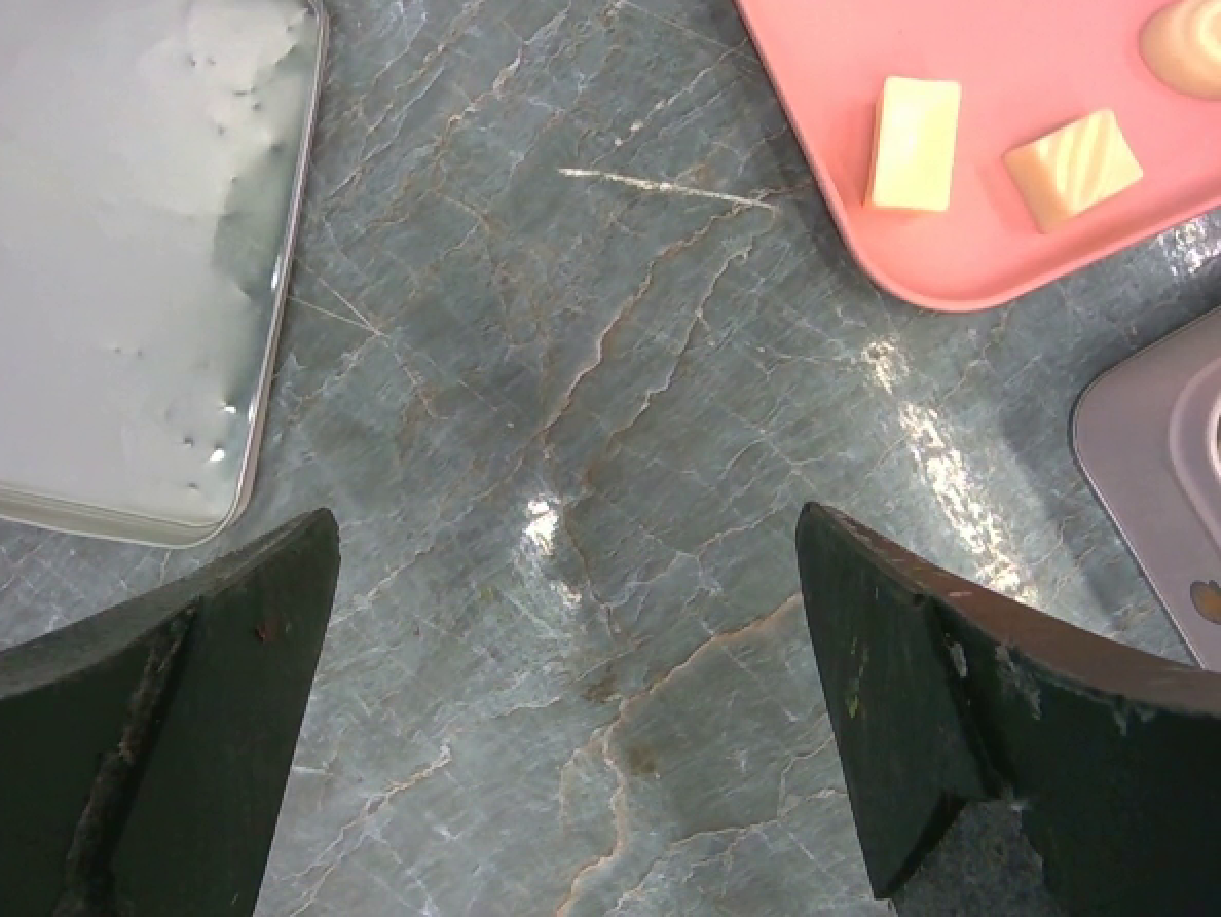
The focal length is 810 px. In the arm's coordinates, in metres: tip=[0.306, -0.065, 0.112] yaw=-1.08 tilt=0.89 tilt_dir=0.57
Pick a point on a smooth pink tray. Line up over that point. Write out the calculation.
Smooth pink tray: pixel (1030, 17)
Spot straight below the gripper: (600, 490)
Error right in the picture ≈ 0.128 m
Error up in the picture ≈ 0.139 m
Picture right, in the arm's axes = (cos(yaw), sin(yaw)) = (cos(-1.08), sin(-1.08)) = (0.471, -0.882)
Picture up, in the arm's axes = (-sin(yaw), cos(yaw)) = (0.882, 0.471)
Move = error right * picture right + error up * picture up = 0.128 * (0.471, -0.882) + 0.139 * (0.882, 0.471) = (0.183, -0.047) m
Goal = tip + move = (0.306, -0.065) + (0.183, -0.047) = (0.489, -0.112) m
Distance to move = sqrt(0.183^2 + (-0.047)^2) = 0.189 m
Lined up before moving (within 0.02 m)? 0.189 >= 0.02, so no
